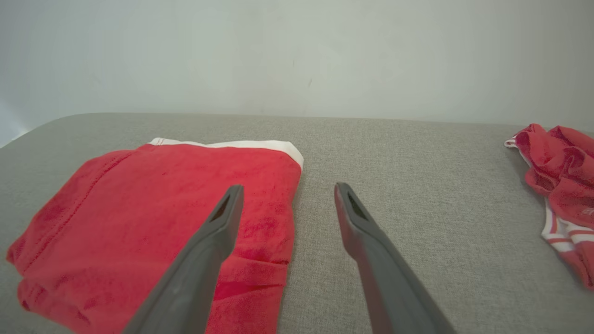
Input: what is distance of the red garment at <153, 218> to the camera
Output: 15.3cm
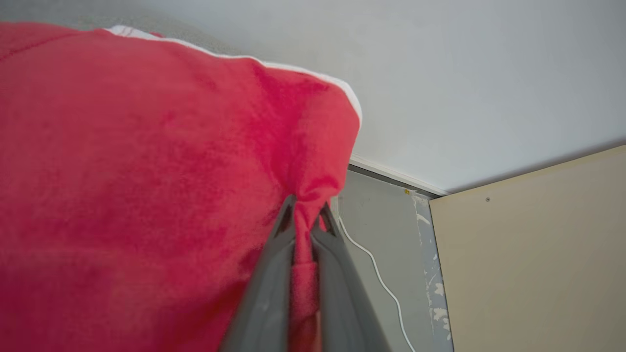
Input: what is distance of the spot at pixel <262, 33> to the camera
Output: 34.0cm
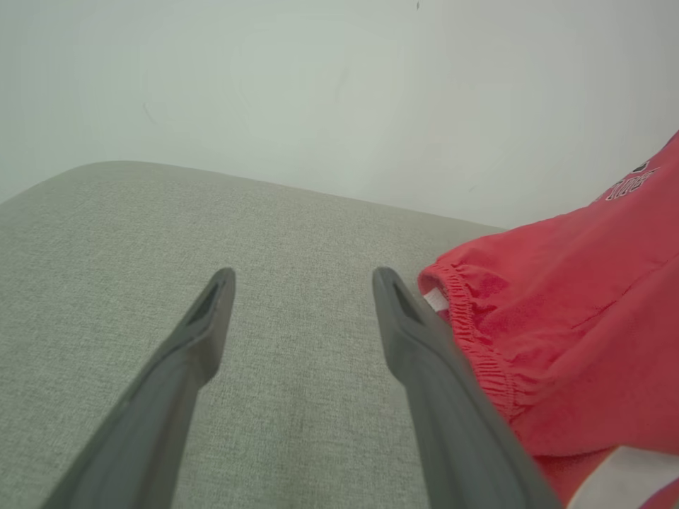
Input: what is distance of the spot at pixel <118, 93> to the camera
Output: 54.8cm
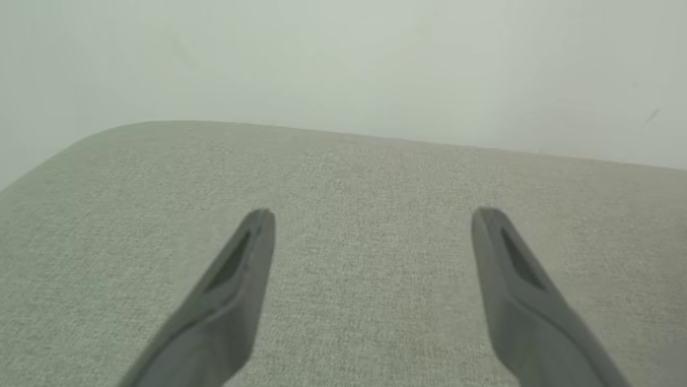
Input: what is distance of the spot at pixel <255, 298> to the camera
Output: 9.1cm
